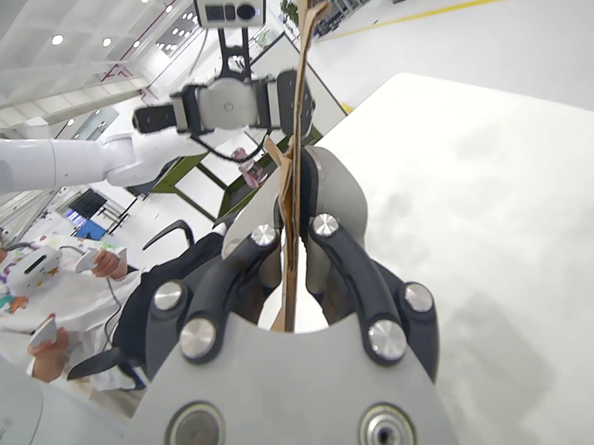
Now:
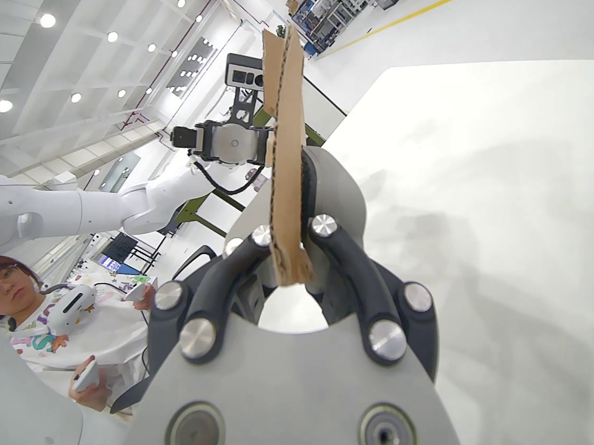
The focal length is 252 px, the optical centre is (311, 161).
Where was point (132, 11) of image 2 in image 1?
out of view
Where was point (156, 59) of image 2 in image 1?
[148, 11]
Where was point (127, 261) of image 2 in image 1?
[94, 218]
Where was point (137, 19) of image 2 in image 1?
out of view
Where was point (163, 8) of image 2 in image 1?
out of view
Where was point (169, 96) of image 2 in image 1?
[157, 53]
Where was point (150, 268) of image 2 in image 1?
[118, 228]
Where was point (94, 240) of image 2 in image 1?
[61, 192]
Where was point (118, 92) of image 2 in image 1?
[103, 40]
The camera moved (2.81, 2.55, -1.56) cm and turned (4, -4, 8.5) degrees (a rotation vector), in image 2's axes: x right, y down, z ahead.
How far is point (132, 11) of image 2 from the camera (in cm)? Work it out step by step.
Same point in image 1: out of view, so can't triangulate
Estimated depth ≈ 428.2 cm
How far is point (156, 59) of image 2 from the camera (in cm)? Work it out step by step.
Same point in image 1: (148, 11)
Lens distortion: too large to triangulate
Estimated depth ≈ 541.9 cm
